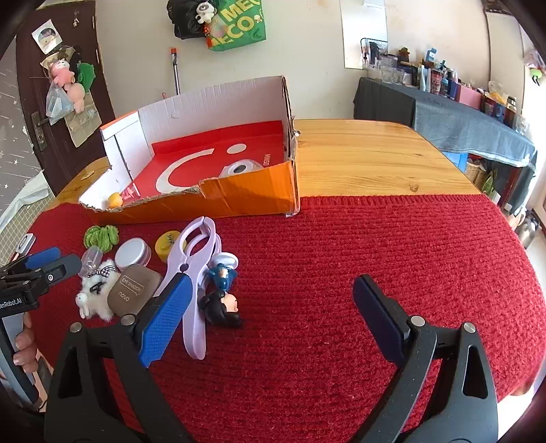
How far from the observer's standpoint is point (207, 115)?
31.0cm

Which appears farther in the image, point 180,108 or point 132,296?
point 180,108

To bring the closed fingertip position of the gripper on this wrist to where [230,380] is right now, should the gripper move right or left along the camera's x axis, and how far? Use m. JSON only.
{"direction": "left", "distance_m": 0.025}

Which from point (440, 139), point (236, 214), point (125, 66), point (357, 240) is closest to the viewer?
point (357, 240)

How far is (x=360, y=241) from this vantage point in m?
0.157

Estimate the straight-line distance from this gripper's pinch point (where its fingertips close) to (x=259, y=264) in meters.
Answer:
0.027

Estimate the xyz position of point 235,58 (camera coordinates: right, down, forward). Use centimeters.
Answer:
(-20.8, -93.9, 95.6)

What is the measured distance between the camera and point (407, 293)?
0.116 metres

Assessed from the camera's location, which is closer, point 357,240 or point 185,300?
point 185,300

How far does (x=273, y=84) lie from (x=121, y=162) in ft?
0.886

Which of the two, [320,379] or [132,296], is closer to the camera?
[320,379]

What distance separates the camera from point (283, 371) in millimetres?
95

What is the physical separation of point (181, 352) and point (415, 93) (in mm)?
1054

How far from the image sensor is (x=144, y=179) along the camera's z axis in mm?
287

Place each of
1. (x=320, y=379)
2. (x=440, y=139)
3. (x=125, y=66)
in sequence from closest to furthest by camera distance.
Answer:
(x=320, y=379) → (x=440, y=139) → (x=125, y=66)

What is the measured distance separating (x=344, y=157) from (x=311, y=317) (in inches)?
8.98

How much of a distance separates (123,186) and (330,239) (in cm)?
31.3

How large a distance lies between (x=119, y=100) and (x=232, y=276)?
1.773 metres

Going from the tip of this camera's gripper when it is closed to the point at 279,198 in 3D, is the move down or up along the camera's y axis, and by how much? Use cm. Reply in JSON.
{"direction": "up", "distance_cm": 5.3}

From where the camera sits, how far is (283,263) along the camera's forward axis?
5.99 inches

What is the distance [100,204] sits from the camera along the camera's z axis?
224 millimetres

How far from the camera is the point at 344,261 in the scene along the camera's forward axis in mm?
145

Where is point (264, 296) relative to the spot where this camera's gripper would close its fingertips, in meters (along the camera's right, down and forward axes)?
(-0.006, 0.016, 0.005)

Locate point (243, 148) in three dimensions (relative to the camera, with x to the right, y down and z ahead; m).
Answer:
(-0.043, -0.108, 0.310)

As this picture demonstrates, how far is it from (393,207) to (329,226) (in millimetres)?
72

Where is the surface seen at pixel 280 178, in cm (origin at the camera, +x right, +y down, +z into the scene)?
(0.7, -3.1, 16.0)

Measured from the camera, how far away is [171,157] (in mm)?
331
